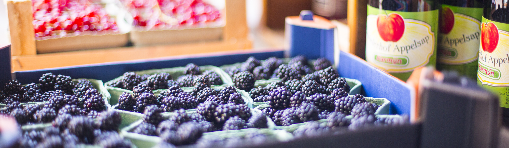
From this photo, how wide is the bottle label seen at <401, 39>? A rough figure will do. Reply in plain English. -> The bottle label seen at <401, 39> is approximately 8 cm in width.
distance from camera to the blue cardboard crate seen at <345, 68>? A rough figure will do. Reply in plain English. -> From the look of it, the blue cardboard crate seen at <345, 68> is 55 cm from the camera.
